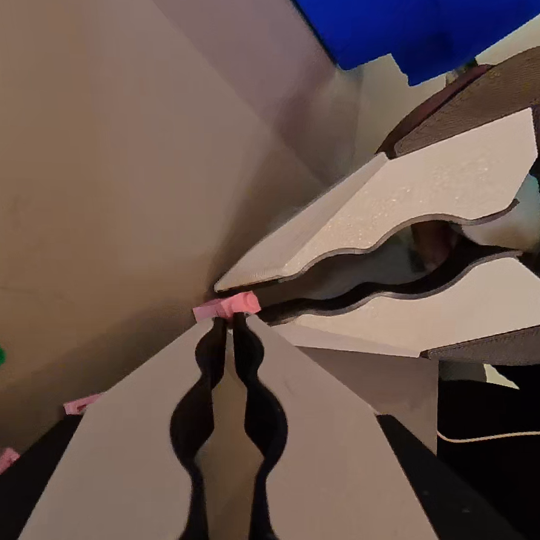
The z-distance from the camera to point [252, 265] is 6.2 in.
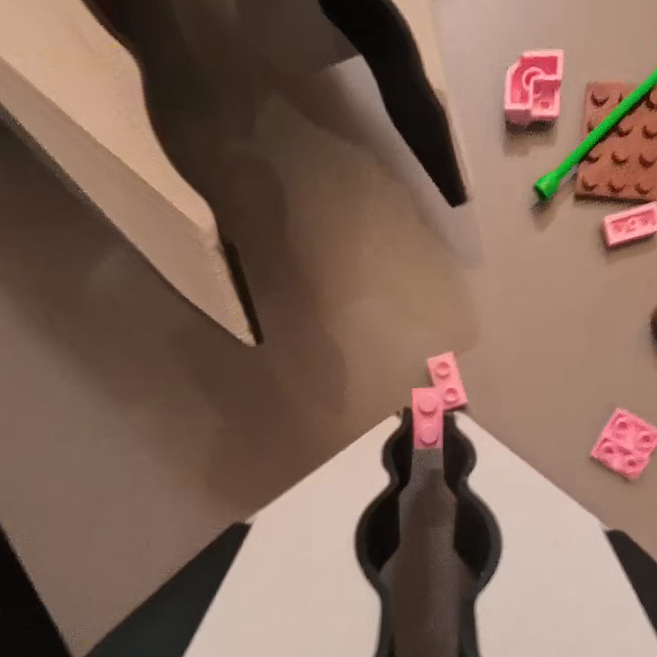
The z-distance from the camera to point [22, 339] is 8.3 in.
